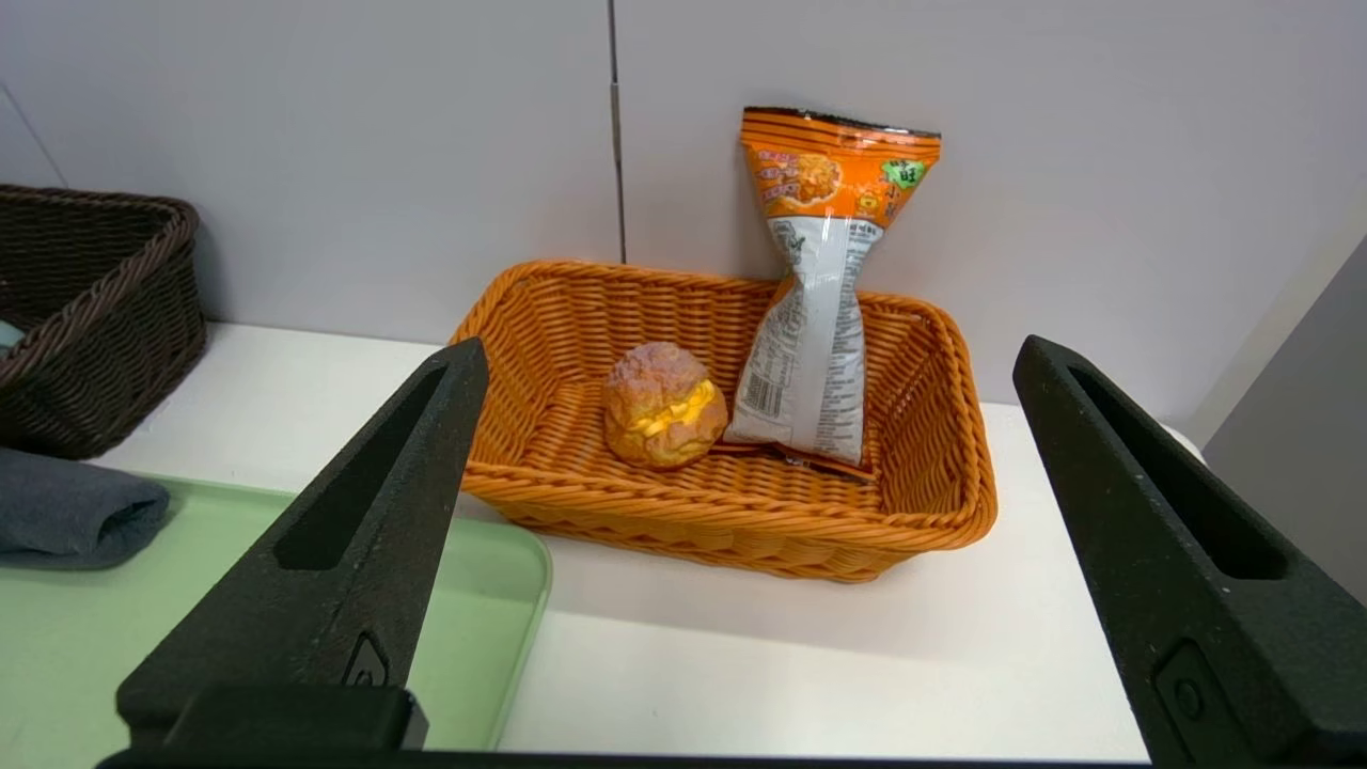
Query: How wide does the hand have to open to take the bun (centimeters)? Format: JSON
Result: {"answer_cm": 7.5}
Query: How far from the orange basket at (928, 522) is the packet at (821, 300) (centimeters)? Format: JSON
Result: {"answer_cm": 12.7}
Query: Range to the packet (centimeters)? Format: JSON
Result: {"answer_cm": 36.7}
